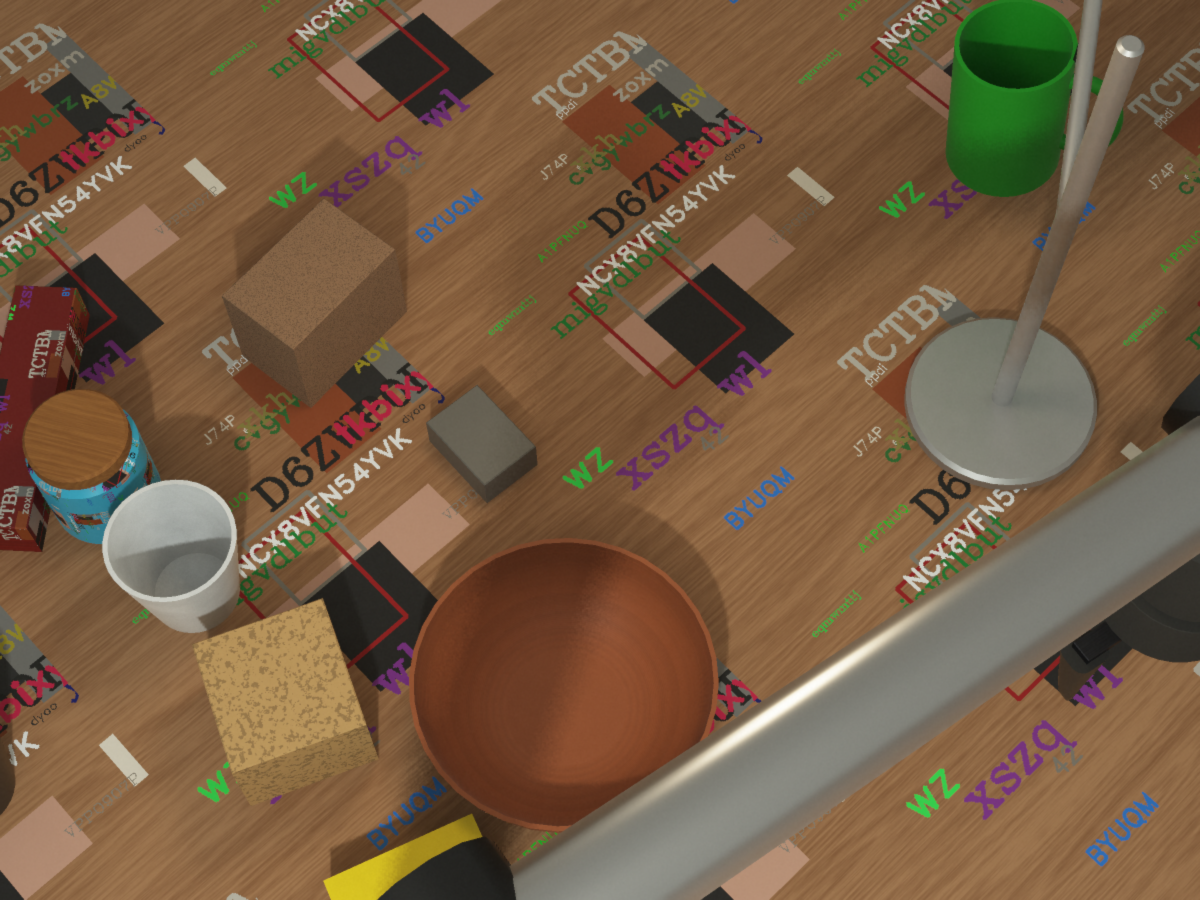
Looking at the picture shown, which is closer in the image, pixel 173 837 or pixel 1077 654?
pixel 1077 654

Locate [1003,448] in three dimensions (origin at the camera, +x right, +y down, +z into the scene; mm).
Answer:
(271, -1, 1315)

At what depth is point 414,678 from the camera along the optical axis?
1.202m

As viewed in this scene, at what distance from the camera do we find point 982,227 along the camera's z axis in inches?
55.52

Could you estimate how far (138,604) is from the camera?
1.285 m

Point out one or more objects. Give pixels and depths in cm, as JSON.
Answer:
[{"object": "jar", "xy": [85, 459], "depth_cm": 122.6}]

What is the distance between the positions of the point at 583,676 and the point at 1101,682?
33.2 cm

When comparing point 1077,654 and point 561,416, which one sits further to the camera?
point 561,416

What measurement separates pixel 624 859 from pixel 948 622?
0.165 metres

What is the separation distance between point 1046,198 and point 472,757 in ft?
1.921

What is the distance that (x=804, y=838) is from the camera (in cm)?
121.1

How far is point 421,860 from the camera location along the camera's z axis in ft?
3.831

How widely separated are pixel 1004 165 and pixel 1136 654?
0.330 meters

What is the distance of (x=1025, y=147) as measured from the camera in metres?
1.274

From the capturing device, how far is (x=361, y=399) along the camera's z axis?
53.23 inches

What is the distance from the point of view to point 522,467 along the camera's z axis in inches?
51.67

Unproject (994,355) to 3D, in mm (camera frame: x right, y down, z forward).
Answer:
(271, -65, 1347)
